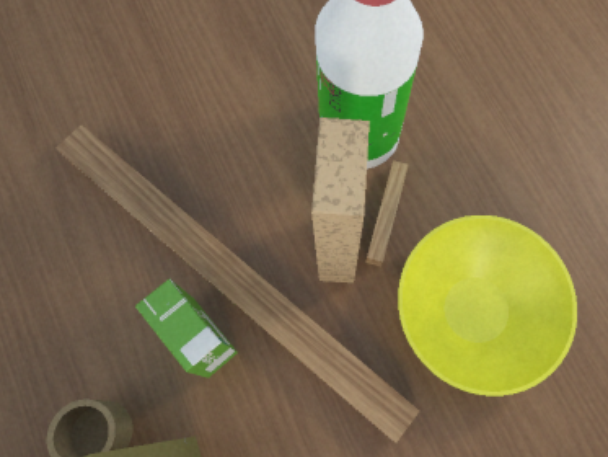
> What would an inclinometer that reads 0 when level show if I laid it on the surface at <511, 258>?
43 deg.
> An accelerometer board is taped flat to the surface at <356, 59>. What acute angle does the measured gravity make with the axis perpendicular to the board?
66 deg.
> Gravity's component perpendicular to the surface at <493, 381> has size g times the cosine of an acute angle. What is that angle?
51 deg.
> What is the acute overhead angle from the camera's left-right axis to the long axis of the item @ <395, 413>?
41 deg.
